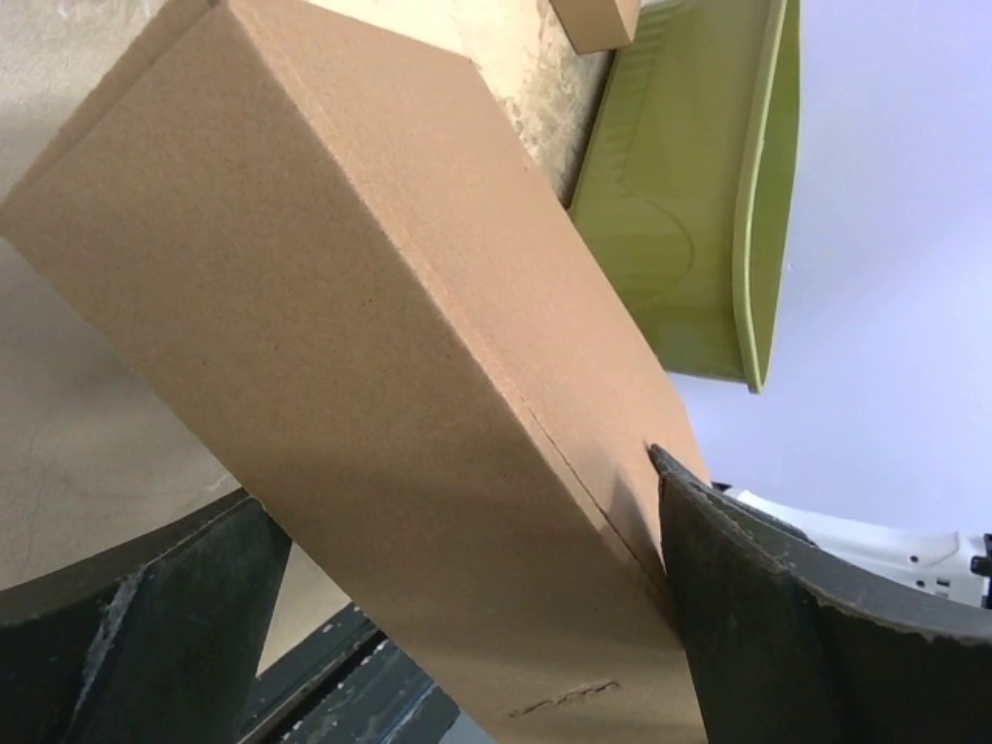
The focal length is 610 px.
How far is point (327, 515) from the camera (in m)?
0.121
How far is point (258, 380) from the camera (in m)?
0.106
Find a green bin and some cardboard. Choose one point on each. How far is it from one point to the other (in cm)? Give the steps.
Green bin: pixel (684, 194), depth ~ 47.0 cm
Cardboard: pixel (295, 208), depth ~ 8.9 cm
Gap across the image ~ 20.7 cm
Depth gap = 47.0 - 8.9 = 38.1 cm
Total distance = sqrt(gap across the image**2 + depth gap**2) = sqrt(20.7**2 + 38.1**2) = 43.4 cm
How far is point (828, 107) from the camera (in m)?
0.706
